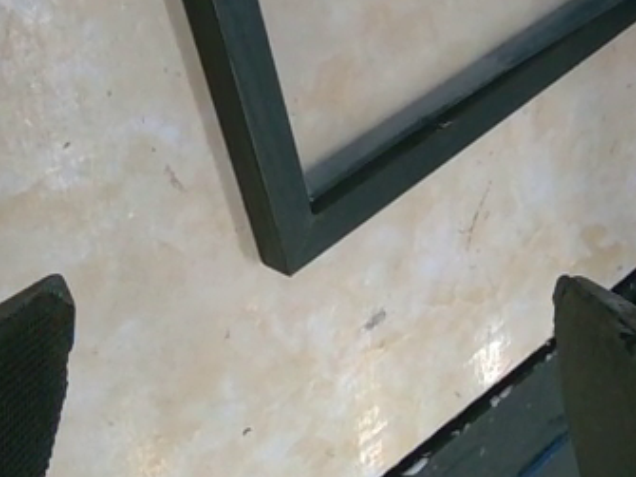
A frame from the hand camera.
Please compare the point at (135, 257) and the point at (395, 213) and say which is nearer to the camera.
point at (135, 257)

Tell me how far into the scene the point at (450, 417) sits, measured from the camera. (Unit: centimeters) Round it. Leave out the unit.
39

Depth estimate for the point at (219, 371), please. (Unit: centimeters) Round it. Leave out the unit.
28

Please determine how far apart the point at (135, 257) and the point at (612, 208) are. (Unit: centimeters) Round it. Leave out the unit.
29

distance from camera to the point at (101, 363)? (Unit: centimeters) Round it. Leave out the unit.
25

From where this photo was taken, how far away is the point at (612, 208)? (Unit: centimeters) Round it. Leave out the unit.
44

